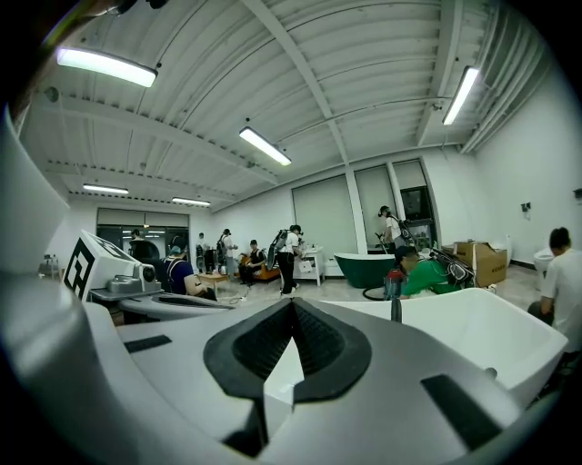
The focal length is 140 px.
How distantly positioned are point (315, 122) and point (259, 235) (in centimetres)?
352.2

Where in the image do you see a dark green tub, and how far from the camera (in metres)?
(373, 266), 2.296 metres

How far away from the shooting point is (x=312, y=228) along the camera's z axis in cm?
371.4

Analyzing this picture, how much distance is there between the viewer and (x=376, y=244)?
9.872ft

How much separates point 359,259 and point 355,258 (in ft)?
0.367

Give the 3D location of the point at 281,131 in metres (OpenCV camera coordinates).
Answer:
(-0.192, -1.784, 2.110)

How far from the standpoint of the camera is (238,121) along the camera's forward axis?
1.723m

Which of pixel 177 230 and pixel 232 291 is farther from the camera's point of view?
pixel 177 230

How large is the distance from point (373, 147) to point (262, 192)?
333.5 cm

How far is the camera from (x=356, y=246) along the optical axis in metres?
3.189

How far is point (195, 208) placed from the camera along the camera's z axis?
16.885 feet

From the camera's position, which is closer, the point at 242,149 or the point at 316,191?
the point at 242,149

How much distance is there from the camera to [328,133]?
88.65 inches

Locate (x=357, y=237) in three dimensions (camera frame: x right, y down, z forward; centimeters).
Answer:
(153.9, 13.8, 304.0)

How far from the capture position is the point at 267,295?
269.6 centimetres

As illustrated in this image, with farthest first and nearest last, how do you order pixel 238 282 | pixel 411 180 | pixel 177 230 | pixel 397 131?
pixel 177 230 > pixel 238 282 > pixel 411 180 > pixel 397 131

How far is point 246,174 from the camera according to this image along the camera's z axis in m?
3.498

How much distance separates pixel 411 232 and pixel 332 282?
2.265 meters
